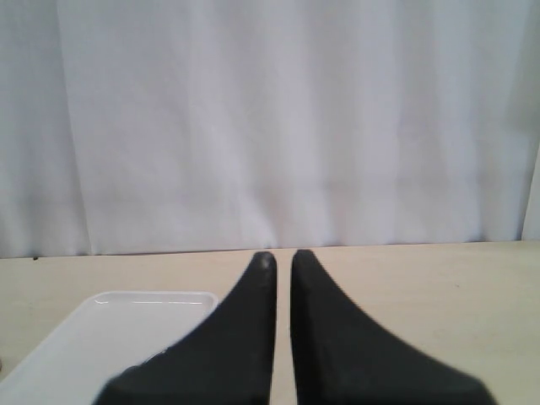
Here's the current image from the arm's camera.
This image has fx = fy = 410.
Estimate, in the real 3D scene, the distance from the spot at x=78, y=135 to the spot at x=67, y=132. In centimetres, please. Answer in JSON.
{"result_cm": 1.9}
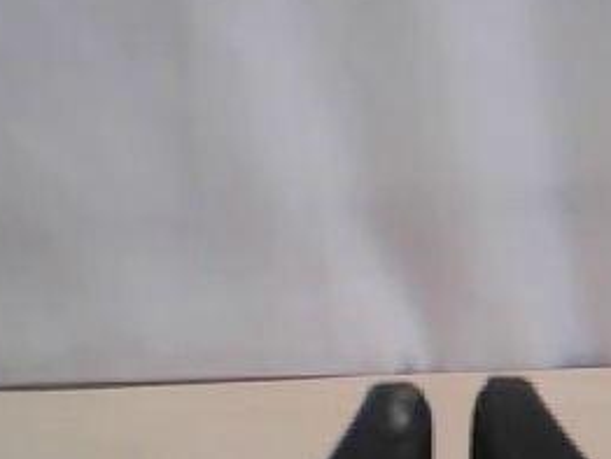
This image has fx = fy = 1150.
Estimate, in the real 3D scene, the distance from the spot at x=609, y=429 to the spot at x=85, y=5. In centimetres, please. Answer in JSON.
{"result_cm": 38.9}
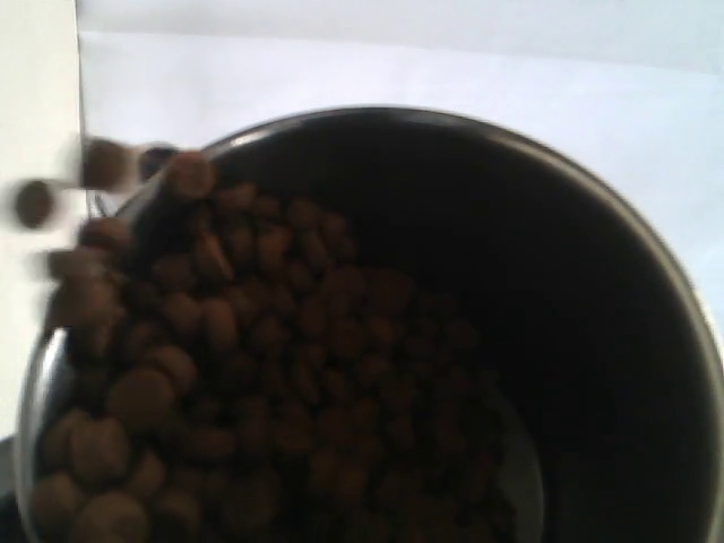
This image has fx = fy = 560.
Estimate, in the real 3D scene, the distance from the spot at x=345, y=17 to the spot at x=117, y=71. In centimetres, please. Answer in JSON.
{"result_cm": 22.1}
